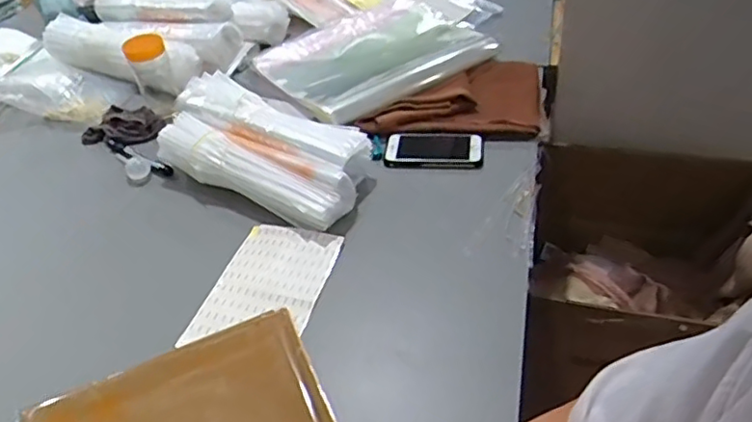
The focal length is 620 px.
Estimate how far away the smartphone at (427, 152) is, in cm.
89.4
